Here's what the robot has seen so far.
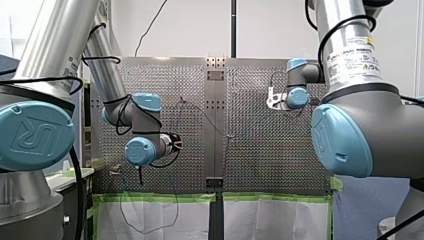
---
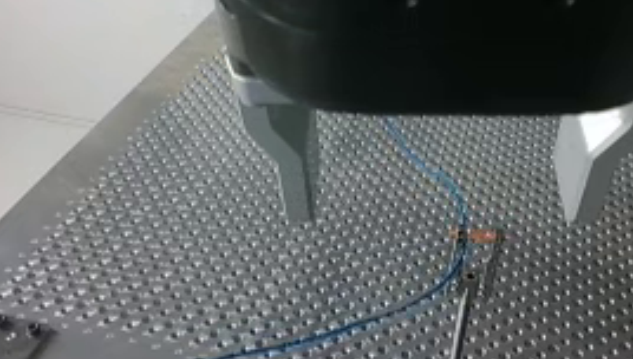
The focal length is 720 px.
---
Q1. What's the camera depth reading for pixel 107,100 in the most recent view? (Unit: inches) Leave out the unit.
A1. 78.3

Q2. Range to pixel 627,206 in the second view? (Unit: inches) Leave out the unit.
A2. 29.4

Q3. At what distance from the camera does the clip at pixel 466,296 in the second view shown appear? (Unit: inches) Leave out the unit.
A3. 20.3

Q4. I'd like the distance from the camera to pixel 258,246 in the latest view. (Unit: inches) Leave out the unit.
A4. 27.5

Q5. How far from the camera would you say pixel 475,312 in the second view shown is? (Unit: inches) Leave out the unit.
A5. 24.8

